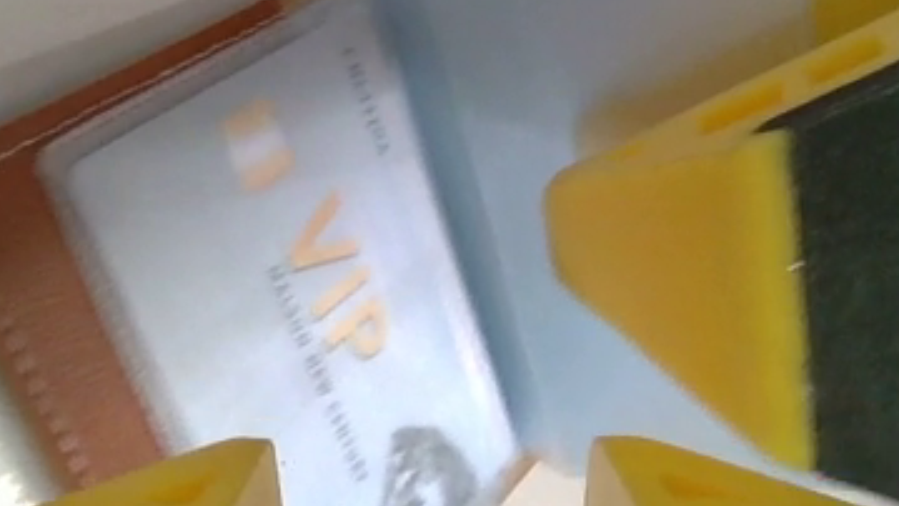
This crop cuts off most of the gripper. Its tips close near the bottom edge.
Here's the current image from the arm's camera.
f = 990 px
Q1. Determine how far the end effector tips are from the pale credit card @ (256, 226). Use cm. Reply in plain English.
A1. The Euclidean distance from the gripper fingertips to the pale credit card is 6.0 centimetres.

